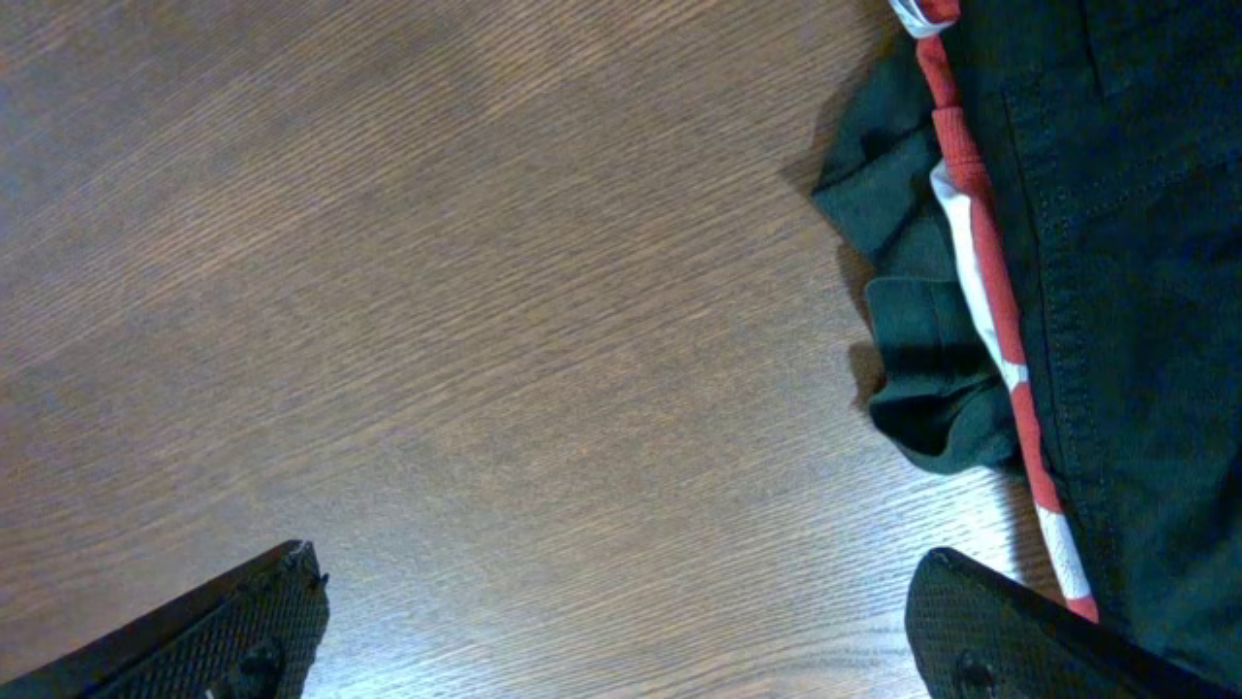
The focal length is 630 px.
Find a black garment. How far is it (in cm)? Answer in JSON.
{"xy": [942, 410], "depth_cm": 23.9}
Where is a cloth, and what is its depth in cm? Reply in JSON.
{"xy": [959, 175], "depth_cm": 21.9}
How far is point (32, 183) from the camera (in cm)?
28.3
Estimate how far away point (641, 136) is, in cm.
25.0
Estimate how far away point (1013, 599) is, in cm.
7.4
